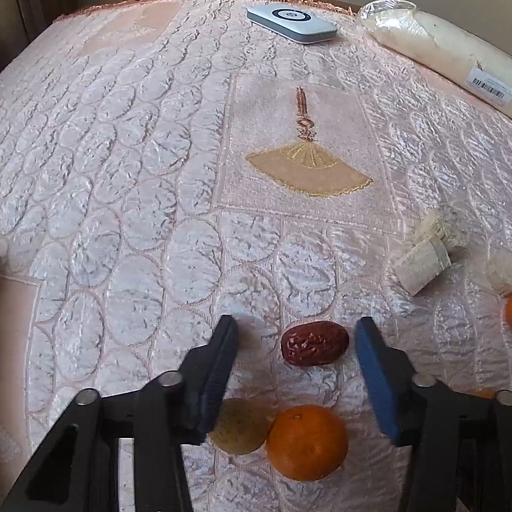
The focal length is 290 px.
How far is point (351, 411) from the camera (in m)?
0.117
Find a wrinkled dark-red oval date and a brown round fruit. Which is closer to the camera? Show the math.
Wrinkled dark-red oval date: at (311, 344), depth ≈ 11.4 cm
Brown round fruit: at (241, 428), depth ≈ 9.1 cm
Compare the depths: 9.1 < 11.4
Closer to the camera: brown round fruit
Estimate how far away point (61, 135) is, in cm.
15.0
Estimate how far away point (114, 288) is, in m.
0.121
